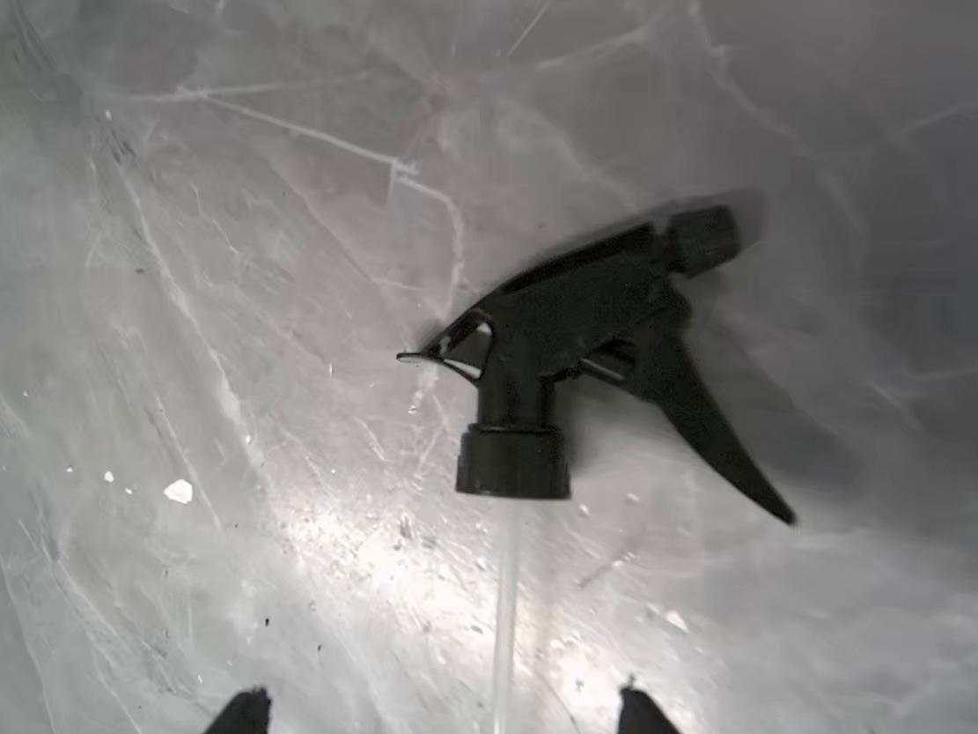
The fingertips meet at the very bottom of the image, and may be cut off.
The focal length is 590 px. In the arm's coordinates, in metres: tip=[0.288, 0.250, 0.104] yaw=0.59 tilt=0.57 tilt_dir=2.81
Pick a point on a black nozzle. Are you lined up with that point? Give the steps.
Black nozzle: at (563, 342)
Where the gripper would land: (533, 567)
Error right in the picture ≈ 0.011 m
Error up in the picture ≈ 0.062 m
Picture right, in the arm's axes = (cos(yaw), sin(yaw)) = (cos(0.59), sin(0.59)) = (0.831, 0.556)
Picture up, in the arm's axes = (-sin(yaw), cos(yaw)) = (-0.556, 0.831)
Move = error right × picture right + error up × picture up = 0.011 × (0.831, 0.556) + 0.062 × (-0.556, 0.831) = (-0.025, 0.058) m
Goal = tip + move = (0.288, 0.250) + (-0.025, 0.058) = (0.263, 0.308) m
Distance to move = √((-0.025)² + 0.058²) = 0.063 m
Lined up (within 0.02 m)? 0.063 ≥ 0.02, so no
